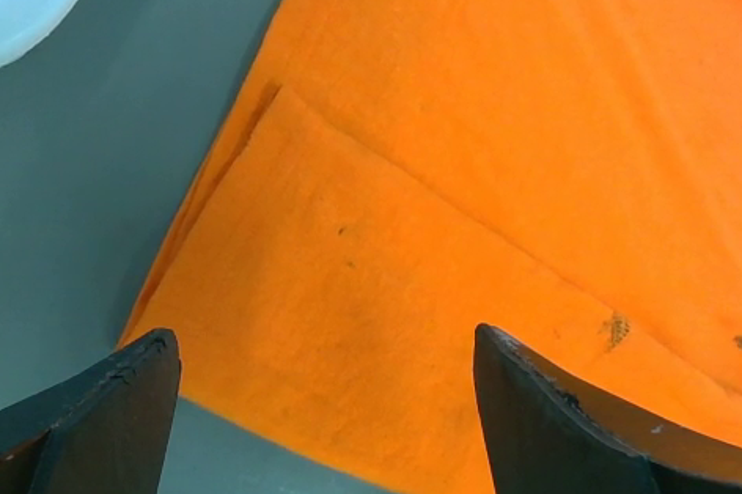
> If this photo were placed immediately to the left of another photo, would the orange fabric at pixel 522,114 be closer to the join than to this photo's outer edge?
yes
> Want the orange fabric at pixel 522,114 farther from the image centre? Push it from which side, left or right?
left
